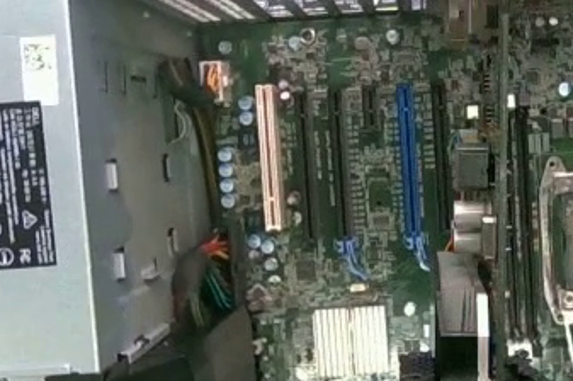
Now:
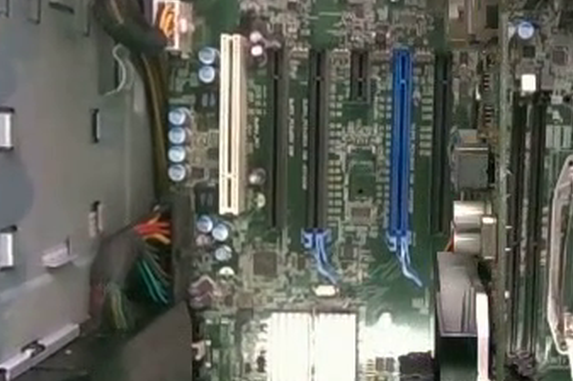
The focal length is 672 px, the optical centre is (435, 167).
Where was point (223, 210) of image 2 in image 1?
[269, 227]
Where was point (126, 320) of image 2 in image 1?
[203, 320]
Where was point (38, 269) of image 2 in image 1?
[139, 281]
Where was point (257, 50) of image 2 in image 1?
[285, 94]
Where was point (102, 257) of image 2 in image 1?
[180, 272]
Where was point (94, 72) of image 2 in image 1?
[162, 125]
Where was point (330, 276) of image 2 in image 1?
[361, 275]
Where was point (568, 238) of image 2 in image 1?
[555, 227]
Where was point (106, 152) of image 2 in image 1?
[175, 188]
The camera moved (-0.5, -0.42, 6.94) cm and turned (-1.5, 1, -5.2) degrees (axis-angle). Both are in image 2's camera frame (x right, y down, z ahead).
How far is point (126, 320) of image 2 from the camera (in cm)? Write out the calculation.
In image 1: (203, 320)
Lens distortion: small
With the camera's turn undone = (203, 320) rotated by (1.5, -1, 5.2) degrees = (179, 280)
Disparity in x = 179 - 126 = 53 px
Pixels from centre = 179 - 435 = -256 px
Depth = (focal length * move right - pixels from centre * move ahead) / disparity = (672 * (-0.5) - (-256) * 6.94) / 53 = (-336 - (-1776.64)) / 53 = 1440.64 / 53 = 27.2 cm
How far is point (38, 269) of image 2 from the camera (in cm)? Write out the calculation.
In image 1: (139, 281)
Lens distortion: small
With the camera's turn undone = (139, 281) rotated by (1.5, -1, 5.2) degrees = (118, 236)
Disparity in x = 118 - 38 = 80 px
Pixels from centre = 118 - 435 = -317 px
Depth = (focal length * move right - pixels from centre * move ahead) / disparity = (672 * (-0.5) - (-317) * 6.94) / 80 = (-336 - (-2199.98)) / 80 = 1863.98 / 80 = 23.3 cm
